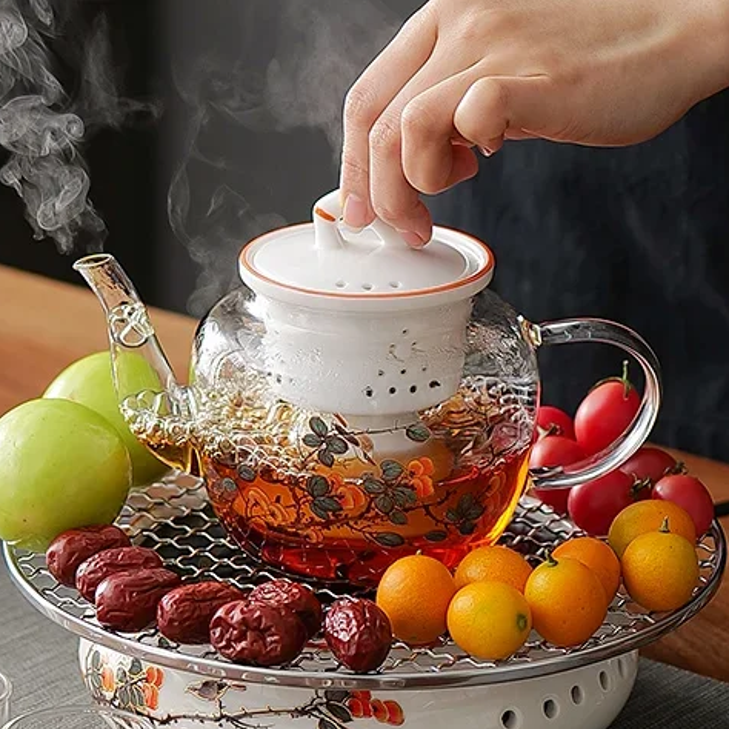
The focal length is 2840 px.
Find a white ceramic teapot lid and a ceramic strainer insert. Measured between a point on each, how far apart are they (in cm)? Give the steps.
White ceramic teapot lid: at (362, 265), depth ≈ 100.7 cm
Ceramic strainer insert: at (365, 316), depth ≈ 99.0 cm
Offset across the image ≈ 1.9 cm
Depth offset = 100.7 − 99.0 = 1.7 cm
Distance = √(offset across the image² + depth offset²) = √(1.9² + 1.7²) = 2.5 cm
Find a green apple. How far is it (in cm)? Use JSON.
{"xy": [49, 472], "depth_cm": 104.6}
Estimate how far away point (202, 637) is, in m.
0.97
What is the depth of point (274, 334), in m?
1.01
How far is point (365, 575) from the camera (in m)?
1.03
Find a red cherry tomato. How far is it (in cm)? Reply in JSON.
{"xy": [606, 412], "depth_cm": 112.8}
